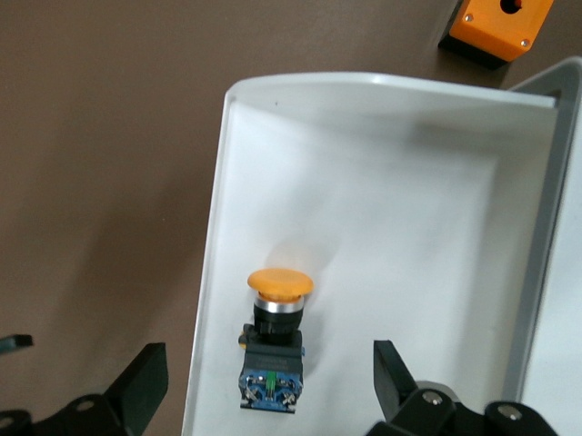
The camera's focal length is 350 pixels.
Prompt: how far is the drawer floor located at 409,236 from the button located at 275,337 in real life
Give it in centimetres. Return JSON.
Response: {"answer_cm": 10.2}

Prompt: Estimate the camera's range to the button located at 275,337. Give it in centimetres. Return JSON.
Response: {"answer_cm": 19.6}

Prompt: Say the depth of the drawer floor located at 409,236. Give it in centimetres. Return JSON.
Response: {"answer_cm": 22.0}

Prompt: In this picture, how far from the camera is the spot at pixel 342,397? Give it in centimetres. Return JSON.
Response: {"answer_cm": 23.1}

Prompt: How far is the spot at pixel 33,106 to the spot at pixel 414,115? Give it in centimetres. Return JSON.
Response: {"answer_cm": 45.8}

